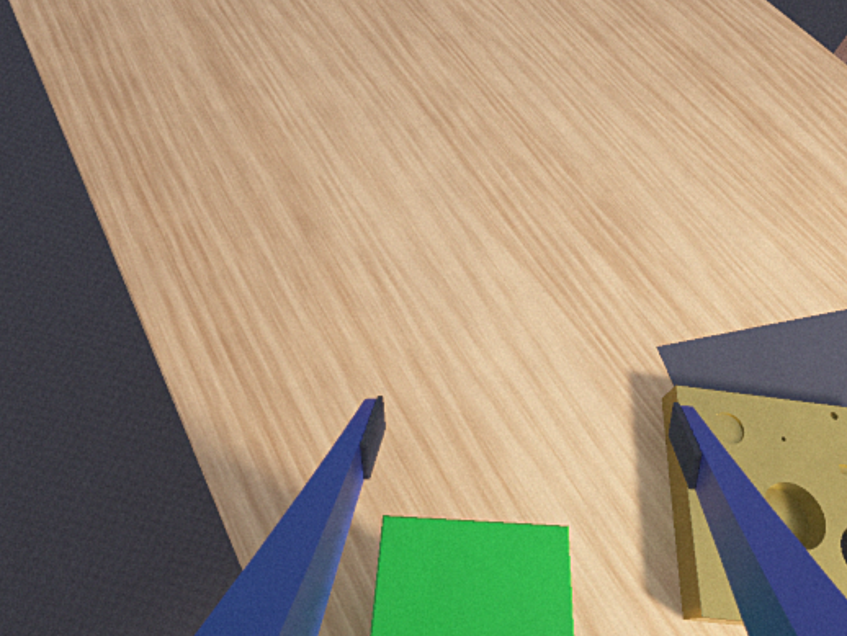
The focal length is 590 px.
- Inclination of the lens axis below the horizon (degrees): 61
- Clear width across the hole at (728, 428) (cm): 3
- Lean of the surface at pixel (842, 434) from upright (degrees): 90
